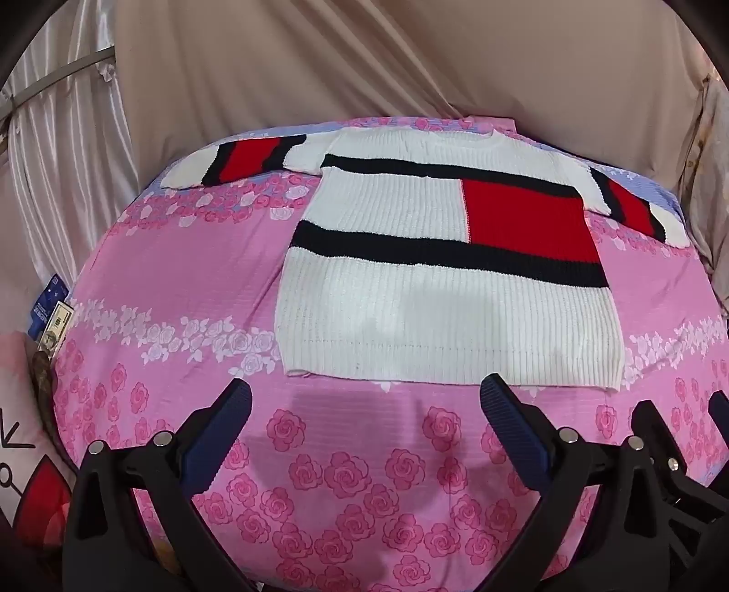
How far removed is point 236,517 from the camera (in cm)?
17.1

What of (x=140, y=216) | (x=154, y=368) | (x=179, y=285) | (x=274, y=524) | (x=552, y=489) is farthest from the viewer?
(x=140, y=216)

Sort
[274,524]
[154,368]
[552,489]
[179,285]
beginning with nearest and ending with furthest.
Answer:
[552,489], [274,524], [154,368], [179,285]

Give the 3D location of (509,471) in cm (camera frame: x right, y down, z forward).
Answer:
(12.2, 14.6, 18.0)

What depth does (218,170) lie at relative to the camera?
1.520 ft

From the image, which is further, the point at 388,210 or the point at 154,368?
the point at 388,210

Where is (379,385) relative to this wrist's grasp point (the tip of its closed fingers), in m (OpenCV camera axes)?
(0.015, 0.042, 0.107)

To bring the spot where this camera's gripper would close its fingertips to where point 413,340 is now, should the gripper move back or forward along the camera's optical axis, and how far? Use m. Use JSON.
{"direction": "forward", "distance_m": 0.116}

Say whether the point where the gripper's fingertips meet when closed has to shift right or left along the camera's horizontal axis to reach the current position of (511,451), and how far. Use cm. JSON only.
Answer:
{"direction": "right", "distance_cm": 5.2}

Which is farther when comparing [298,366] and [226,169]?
[226,169]

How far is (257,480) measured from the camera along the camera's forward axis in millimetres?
194

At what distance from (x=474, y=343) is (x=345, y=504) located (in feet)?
0.594

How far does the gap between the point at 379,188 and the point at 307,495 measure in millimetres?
386

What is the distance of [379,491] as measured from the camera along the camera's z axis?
0.616ft

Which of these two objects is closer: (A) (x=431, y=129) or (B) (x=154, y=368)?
(B) (x=154, y=368)

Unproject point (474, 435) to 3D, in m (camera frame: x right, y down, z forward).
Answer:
(0.095, 0.117, 0.204)

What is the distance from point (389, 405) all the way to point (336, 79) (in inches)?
27.95

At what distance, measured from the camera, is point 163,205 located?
0.451 meters

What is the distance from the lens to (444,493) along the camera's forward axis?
180 millimetres

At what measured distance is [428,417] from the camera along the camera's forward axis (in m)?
0.218

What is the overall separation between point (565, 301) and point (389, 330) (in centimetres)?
20.6

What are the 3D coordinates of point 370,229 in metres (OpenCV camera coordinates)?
(0.008, -0.083, 0.334)

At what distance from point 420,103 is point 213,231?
59.1 cm

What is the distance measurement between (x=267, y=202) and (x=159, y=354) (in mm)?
269

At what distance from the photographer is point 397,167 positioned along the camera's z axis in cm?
42.6

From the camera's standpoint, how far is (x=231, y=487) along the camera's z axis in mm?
188

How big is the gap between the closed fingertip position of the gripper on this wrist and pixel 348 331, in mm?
127
